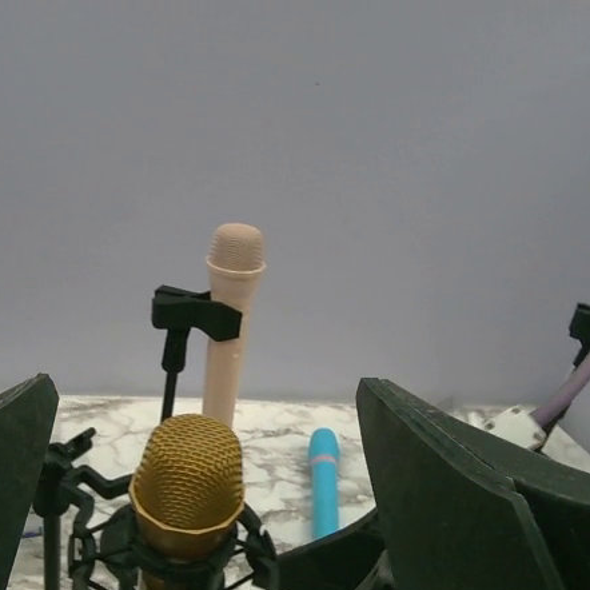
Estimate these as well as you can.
Prompt: whats the distance to the gold microphone at (188, 477) from the gripper fingers
In centimetres, please. No need to be exact. Answer in a sentence.
Response: It measures 7 centimetres.

